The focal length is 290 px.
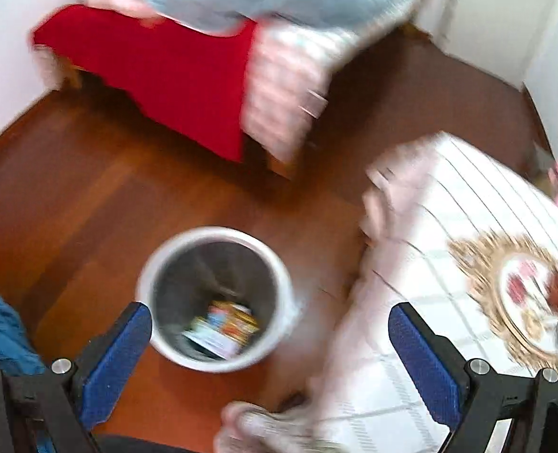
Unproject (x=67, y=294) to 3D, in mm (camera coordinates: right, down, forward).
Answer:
(-625, 207, 687)

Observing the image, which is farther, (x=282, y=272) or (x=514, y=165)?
(x=514, y=165)

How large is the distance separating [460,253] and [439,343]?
1.035ft

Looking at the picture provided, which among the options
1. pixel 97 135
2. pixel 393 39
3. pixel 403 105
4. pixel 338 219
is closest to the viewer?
pixel 338 219

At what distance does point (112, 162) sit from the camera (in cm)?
95.6

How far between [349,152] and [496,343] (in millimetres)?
886

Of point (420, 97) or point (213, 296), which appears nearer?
point (213, 296)

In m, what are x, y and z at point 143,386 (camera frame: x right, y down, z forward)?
(-0.329, 0.399, 0.591)

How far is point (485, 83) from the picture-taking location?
1682mm

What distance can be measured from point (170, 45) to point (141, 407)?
0.97 m

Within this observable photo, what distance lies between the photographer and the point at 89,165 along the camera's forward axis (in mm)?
947

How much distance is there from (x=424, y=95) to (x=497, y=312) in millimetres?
1470

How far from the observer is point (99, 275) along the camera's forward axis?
733 mm

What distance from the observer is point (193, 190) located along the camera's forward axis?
2.983ft

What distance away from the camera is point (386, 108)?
48.74 inches

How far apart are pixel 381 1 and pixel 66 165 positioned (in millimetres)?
1338

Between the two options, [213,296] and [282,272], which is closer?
[282,272]

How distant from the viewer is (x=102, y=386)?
0.07 meters

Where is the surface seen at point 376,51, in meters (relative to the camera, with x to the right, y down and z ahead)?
(0.657, -1.155, 1.617)

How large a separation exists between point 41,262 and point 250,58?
89.1 cm

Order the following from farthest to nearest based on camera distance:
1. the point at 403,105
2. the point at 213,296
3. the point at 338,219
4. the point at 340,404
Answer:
1. the point at 403,105
2. the point at 338,219
3. the point at 213,296
4. the point at 340,404

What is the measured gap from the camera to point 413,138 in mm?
1141

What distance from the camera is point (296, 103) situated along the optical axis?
627mm
